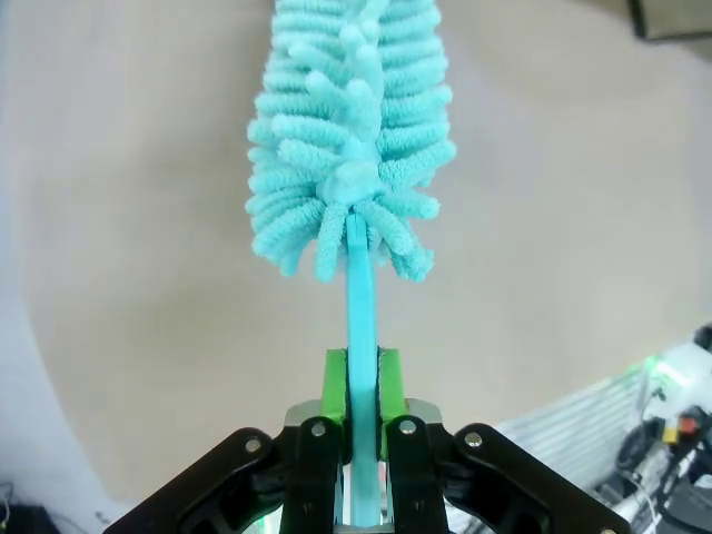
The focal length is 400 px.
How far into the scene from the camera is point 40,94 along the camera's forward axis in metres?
0.188

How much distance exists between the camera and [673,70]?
0.346 m

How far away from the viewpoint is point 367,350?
5.07 inches

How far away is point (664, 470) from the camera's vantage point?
0.738 metres

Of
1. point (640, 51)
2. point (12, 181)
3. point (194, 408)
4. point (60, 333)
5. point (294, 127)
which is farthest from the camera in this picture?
point (640, 51)

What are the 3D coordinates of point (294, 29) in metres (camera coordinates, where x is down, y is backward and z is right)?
(-0.094, -0.134, -0.024)

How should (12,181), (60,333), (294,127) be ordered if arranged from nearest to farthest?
(294,127)
(12,181)
(60,333)

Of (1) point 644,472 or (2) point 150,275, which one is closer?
(2) point 150,275

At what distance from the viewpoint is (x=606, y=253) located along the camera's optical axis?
37.0 cm

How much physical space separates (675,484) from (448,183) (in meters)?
1.170

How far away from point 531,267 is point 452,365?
113 mm

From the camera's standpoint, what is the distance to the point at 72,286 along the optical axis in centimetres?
23.0

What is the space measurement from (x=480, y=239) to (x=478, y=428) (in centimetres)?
23.5

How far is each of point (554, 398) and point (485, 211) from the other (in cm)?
24.4

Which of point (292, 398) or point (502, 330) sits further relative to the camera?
point (502, 330)

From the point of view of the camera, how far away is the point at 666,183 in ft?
1.250

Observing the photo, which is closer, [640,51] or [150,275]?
[150,275]

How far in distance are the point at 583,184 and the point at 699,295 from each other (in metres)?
0.375

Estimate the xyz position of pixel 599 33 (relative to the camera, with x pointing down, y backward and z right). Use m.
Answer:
(-0.239, -0.300, 0.241)

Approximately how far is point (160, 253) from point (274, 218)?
0.151 meters

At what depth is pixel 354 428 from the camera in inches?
4.76

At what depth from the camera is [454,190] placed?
297 millimetres

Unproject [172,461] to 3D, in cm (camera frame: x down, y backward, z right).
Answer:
(15.6, -28.8, -15.4)
